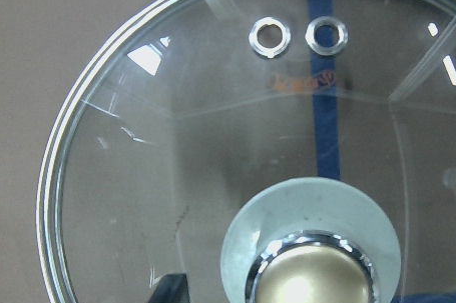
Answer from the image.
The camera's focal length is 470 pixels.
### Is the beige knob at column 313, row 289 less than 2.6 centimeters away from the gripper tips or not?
Yep.

